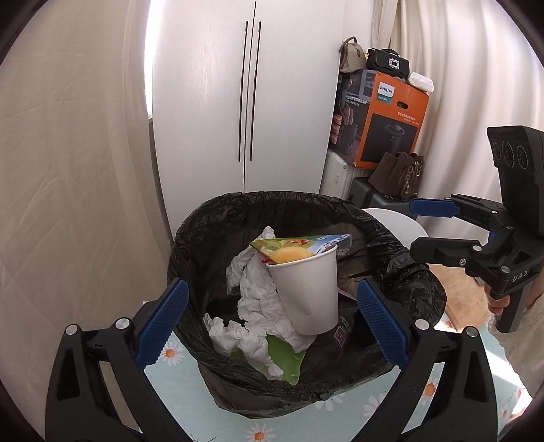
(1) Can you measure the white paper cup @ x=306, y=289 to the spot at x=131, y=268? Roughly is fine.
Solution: About 70 centimetres.
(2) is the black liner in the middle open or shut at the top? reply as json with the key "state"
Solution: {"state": "open"}
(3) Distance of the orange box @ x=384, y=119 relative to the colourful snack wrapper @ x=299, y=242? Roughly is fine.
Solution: About 98 centimetres.
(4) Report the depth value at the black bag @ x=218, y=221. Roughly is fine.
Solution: About 24 centimetres.
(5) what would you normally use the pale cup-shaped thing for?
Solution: holding a drink
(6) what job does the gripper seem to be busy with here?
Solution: handling rubbish at a bin
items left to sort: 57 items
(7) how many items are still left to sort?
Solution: 57 items
